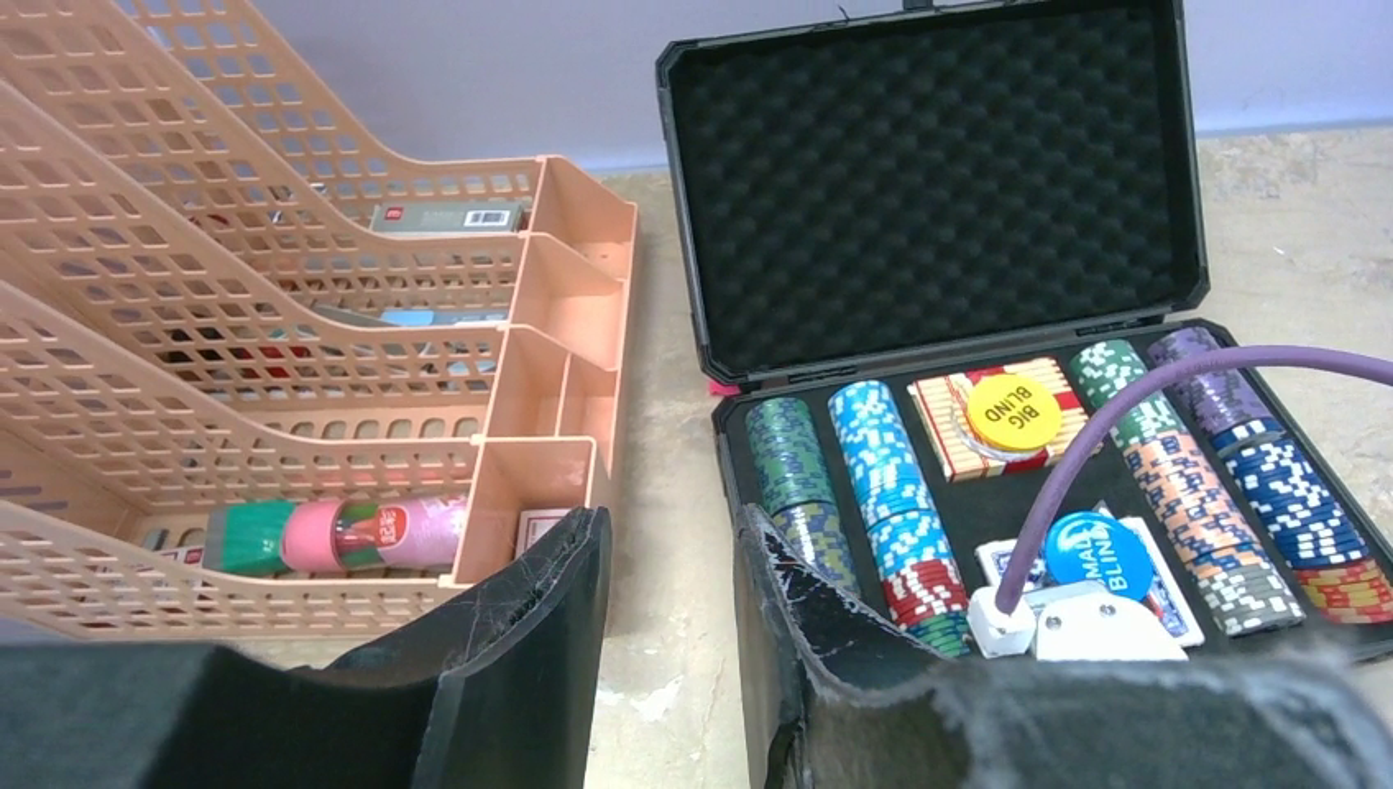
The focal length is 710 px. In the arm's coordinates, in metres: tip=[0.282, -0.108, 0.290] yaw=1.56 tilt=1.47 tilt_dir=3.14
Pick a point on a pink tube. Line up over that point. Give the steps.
Pink tube: pixel (337, 533)
Where the gripper would land: (711, 759)
Offset right in the picture: about -0.213 m
Offset up in the picture: about 0.110 m
Picture right, in the arm's axes = (cos(yaw), sin(yaw)) = (cos(1.56), sin(1.56)) = (0.011, 1.000)
Picture up, in the arm's axes = (-sin(yaw), cos(yaw)) = (-1.000, 0.011)
Move = offset right * picture right + offset up * picture up = -0.213 * (0.011, 1.000) + 0.110 * (-1.000, 0.011) = (-0.112, -0.212) m
Goal = tip + move = (0.282, -0.108) + (-0.112, -0.212) = (0.170, -0.320) m
Length of the move = sqrt((-0.112)^2 + (-0.212)^2) = 0.240 m
Lined up to begin with (within 0.02 m)? 0.240 >= 0.02, so no
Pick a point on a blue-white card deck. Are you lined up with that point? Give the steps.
Blue-white card deck: pixel (1163, 579)
Where the gripper would land: (711, 759)
Offset right in the picture: about 0.229 m
Offset up in the picture: about 0.068 m
Picture right, in the arm's axes = (cos(yaw), sin(yaw)) = (cos(1.56), sin(1.56)) = (0.011, 1.000)
Picture up, in the arm's axes = (-sin(yaw), cos(yaw)) = (-1.000, 0.011)
Move = offset right * picture right + offset up * picture up = 0.229 * (0.011, 1.000) + 0.068 * (-1.000, 0.011) = (-0.065, 0.230) m
Goal = tip + move = (0.282, -0.108) + (-0.065, 0.230) = (0.217, 0.122) m
Length of the move = sqrt((-0.065)^2 + 0.230^2) = 0.239 m
Lined up (within 0.02 m)? 0.239 >= 0.02, so no
